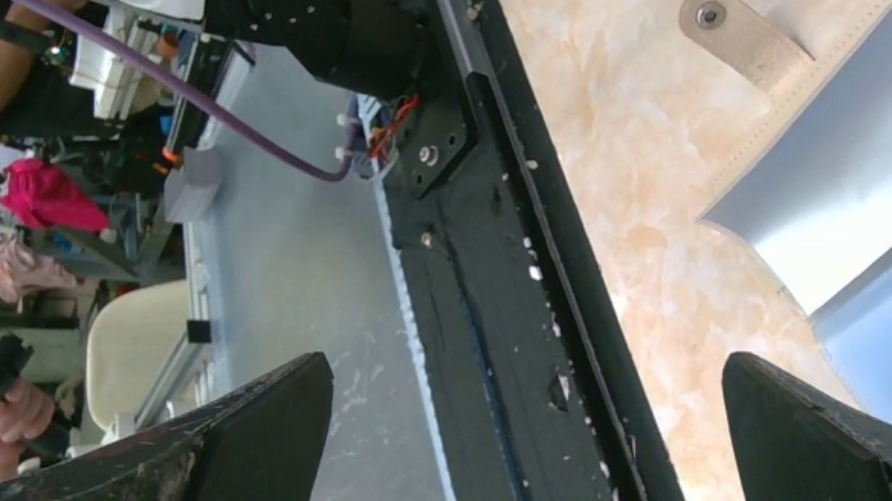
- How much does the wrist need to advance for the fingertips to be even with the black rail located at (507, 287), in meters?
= 0.153
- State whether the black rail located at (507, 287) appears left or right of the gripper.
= left
